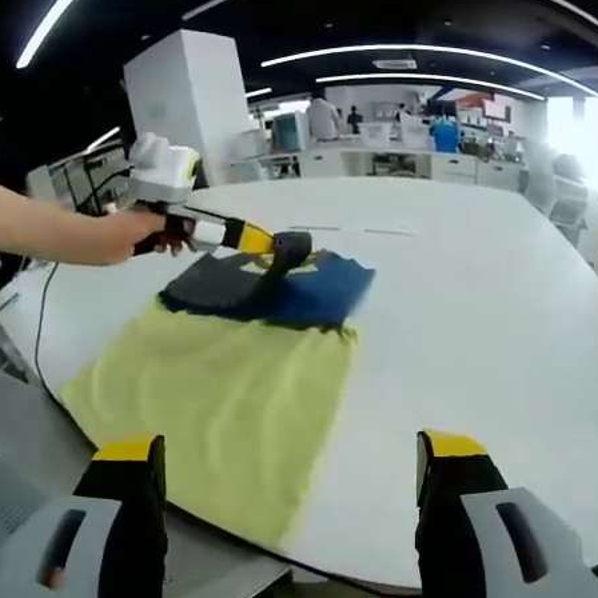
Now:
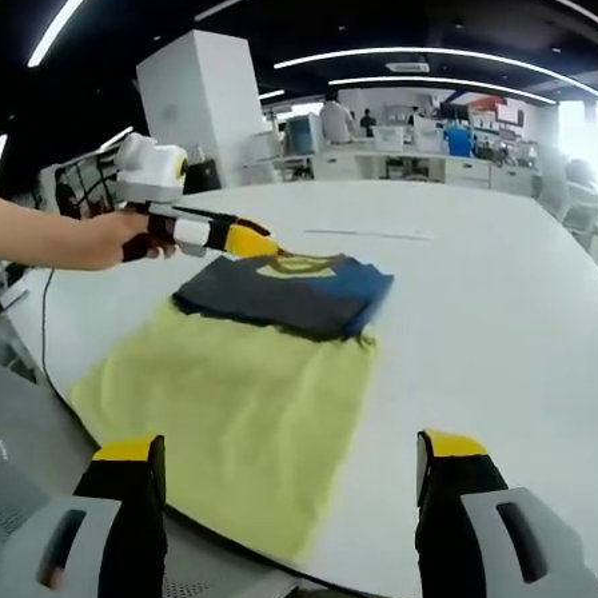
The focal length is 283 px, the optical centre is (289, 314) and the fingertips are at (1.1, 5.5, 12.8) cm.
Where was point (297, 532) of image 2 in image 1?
[280, 518]
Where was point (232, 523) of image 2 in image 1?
[217, 510]
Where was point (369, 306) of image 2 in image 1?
[350, 299]
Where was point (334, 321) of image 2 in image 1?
[315, 314]
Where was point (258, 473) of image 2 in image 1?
[242, 463]
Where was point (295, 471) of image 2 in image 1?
[278, 461]
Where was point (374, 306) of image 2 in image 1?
[355, 299]
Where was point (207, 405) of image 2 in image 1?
[194, 400]
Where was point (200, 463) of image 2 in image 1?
[188, 455]
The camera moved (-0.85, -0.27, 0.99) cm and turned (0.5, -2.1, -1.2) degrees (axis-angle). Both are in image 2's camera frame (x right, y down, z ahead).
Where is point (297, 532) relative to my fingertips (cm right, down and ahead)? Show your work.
Same point in image 1: (280, 518)
Lens distortion: too large to triangulate
Estimated depth: about 16.1 cm
Right of the camera: about 0.6 cm
Down from the camera: about 15.9 cm
From the fingertips = (right, down, depth) - fingertips = (0.6, 15.9, 16.1) - (1.1, 5.5, 12.8) = (-0.5, 10.4, 3.3) cm
Would closing now pinch that exact spot? no
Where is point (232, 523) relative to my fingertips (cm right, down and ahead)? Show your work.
Same point in image 1: (217, 510)
Lens distortion: too large to triangulate
Estimated depth: about 17.2 cm
Right of the camera: about -4.4 cm
Down from the camera: about 16.2 cm
From the fingertips = (right, down, depth) - fingertips = (-4.4, 16.2, 17.2) - (1.1, 5.5, 12.8) = (-5.5, 10.7, 4.4) cm
Would closing now pinch that exact spot? no
